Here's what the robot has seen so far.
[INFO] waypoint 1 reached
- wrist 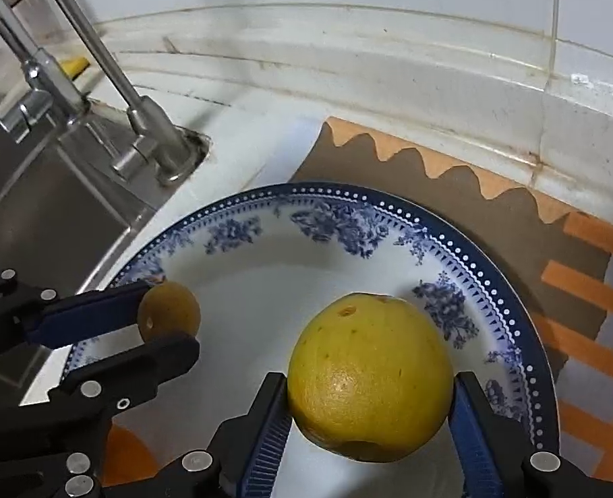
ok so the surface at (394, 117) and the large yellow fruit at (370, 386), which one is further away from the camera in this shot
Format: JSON {"answer": "surface at (394, 117)"}
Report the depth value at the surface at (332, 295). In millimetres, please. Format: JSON {"answer_mm": 165}
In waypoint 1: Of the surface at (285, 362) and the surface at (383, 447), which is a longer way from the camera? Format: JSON {"answer": "surface at (285, 362)"}
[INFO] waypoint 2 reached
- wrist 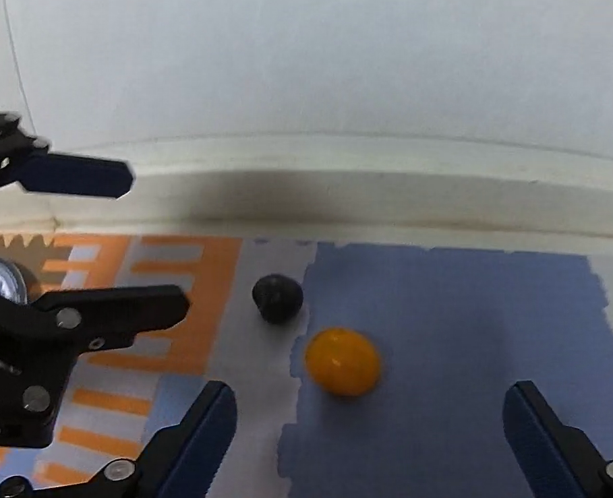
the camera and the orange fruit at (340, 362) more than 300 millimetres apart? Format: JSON {"answer": false}
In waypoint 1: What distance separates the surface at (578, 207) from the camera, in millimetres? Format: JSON {"answer_mm": 152}
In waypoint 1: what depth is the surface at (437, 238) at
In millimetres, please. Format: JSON {"answer_mm": 153}
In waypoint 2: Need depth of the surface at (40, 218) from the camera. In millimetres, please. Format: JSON {"answer_mm": 326}
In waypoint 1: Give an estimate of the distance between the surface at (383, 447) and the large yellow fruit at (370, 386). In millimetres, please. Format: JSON {"answer_mm": 19}
